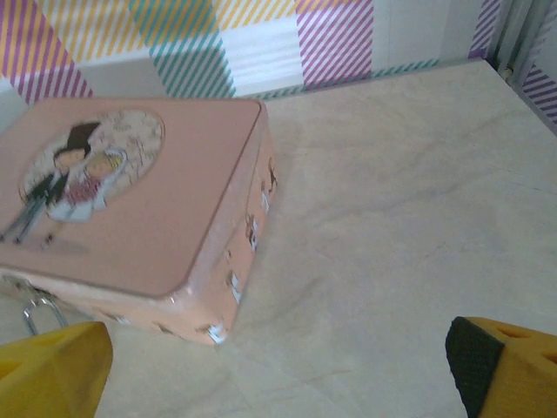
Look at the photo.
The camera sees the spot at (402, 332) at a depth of 9.2 inches.
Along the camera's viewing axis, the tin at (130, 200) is 9.2 inches out.
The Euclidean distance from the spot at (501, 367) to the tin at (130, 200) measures 8.7 inches.
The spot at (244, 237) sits 10.3 inches from the camera.
